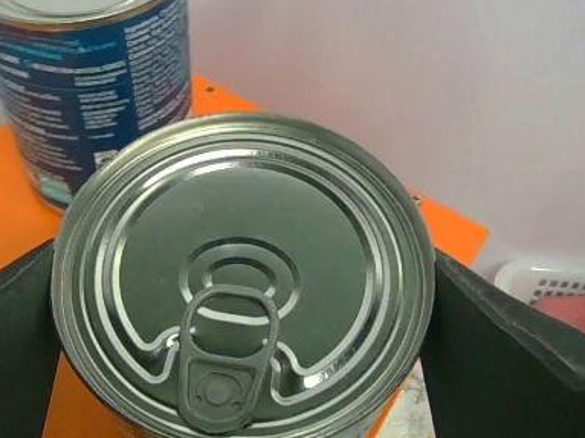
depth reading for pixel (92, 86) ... 8.2 inches
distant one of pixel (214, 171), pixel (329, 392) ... pixel (214, 171)
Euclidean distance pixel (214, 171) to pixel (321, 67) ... 11.2 inches
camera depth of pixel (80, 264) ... 5.1 inches
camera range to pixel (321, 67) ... 16.1 inches
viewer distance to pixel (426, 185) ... 19.8 inches
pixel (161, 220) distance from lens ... 5.4 inches
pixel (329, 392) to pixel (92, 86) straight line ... 5.7 inches
